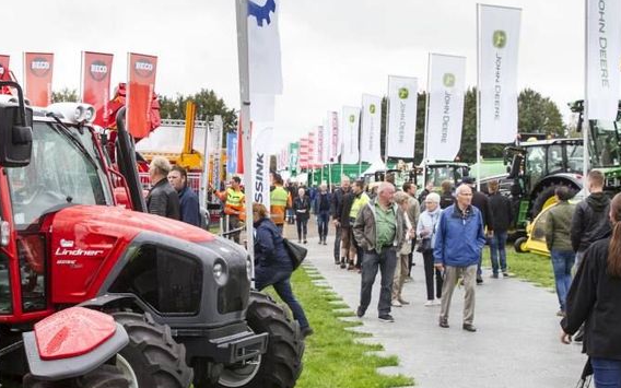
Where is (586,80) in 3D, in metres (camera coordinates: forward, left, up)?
(15.60, -4.33, 1.78)

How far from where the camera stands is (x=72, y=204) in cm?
706

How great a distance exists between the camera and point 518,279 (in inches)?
747

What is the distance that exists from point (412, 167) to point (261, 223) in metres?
25.7

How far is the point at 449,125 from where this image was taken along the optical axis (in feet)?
92.2

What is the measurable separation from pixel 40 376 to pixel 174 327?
7.01 feet

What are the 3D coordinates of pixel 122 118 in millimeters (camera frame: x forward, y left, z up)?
(7496, 1471, 593)

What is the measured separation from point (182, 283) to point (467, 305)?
257 inches

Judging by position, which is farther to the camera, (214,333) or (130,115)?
(130,115)

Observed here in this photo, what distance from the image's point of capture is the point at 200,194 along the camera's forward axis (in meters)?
21.1

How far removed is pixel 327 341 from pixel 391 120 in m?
21.0

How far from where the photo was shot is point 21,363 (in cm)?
605

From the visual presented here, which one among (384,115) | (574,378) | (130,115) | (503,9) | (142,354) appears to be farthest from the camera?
(384,115)

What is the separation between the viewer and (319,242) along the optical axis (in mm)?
32460

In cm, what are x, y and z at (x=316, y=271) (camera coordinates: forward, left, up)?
(2144, -13, -173)

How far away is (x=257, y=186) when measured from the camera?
11562 millimetres

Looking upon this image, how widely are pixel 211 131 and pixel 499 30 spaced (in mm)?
13278

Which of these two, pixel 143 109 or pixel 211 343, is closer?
pixel 211 343

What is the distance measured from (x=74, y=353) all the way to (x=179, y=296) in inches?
81.2

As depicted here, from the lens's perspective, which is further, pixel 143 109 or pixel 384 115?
pixel 384 115

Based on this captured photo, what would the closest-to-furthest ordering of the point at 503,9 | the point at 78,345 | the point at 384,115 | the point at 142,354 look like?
1. the point at 78,345
2. the point at 142,354
3. the point at 503,9
4. the point at 384,115

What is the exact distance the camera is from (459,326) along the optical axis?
42.1 feet

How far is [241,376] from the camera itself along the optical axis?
7428mm
